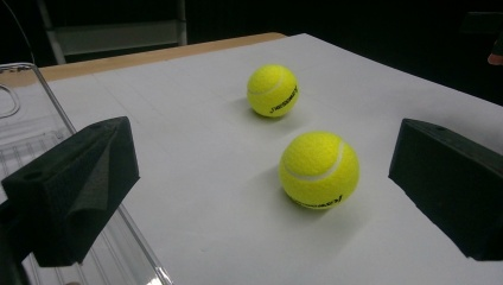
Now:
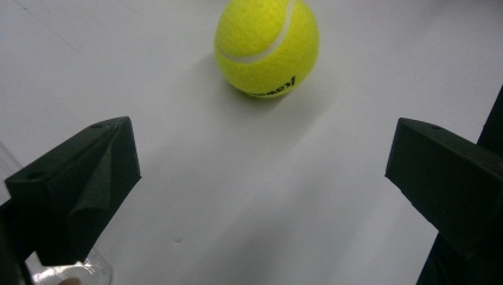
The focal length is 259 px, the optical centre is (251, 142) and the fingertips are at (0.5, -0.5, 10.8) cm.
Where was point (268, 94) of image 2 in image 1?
[319, 206]
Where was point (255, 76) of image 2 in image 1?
[313, 191]
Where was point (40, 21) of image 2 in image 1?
[146, 131]
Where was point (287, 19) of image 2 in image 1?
[340, 155]
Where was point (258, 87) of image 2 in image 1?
[313, 199]
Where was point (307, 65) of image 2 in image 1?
[351, 188]
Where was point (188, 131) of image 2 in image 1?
[249, 227]
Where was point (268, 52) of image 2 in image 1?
[325, 175]
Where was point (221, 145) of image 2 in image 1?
[276, 244]
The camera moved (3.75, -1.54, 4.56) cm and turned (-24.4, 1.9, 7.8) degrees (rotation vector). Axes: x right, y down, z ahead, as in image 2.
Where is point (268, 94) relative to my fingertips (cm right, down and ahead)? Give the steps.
Match in image 1: (319, 206)
Lens distortion: small
Without the rotation = (319, 206) rotated by (24.4, -1.9, -7.8) degrees = (310, 85)
Disparity in x = 310 - 268 = 42 px
Pixels from centre = 310 - 251 = 59 px
Depth = (focal length × move right - pixels from centre × move ahead) / disparity = (259 × 3.75 - 59 × 4.56) / 42 = (971.25 - 269.04) / 42 = 702.21 / 42 = 16.7 cm
Right of the camera = (x - centre x) × depth / focal length = (268 - 251) × 16.7 / 259 = 1.1 cm
Down from the camera = (y - centre y) × depth / focal length = (94 - 142) × 16.7 / 259 = -3.1 cm
From the fingertips = (right, down, depth) - fingertips = (1.1, -3.1, 16.7) - (0.5, -0.5, 10.8) = (0.6, -2.6, 5.9) cm
Between the fingers? no
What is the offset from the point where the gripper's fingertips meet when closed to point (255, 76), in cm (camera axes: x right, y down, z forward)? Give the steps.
Match in image 1: (313, 191)
Lens distortion: small
Without the rotation = (313, 191) rotated by (24.4, -1.9, -7.8) degrees = (303, 71)
Disparity in x = 303 - 255 = 48 px
Pixels from centre = 303 - 251 = 52 px
Depth = (focal length × move right - pixels from centre × move ahead) / disparity = (259 × 3.75 - 52 × 4.56) / 48 = (971.25 - 237.12) / 48 = 734.13 / 48 = 15.3 cm
Right of the camera = (x - centre x) × depth / focal length = (255 - 251) × 15.3 / 259 = 0.2 cm
Down from the camera = (y - centre y) × depth / focal length = (76 - 142) × 15.3 / 259 = -3.9 cm
From the fingertips = (right, down, depth) - fingertips = (0.2, -3.9, 15.3) - (0.5, -0.5, 10.8) = (-0.3, -3.4, 4.5) cm
Between the fingers? no
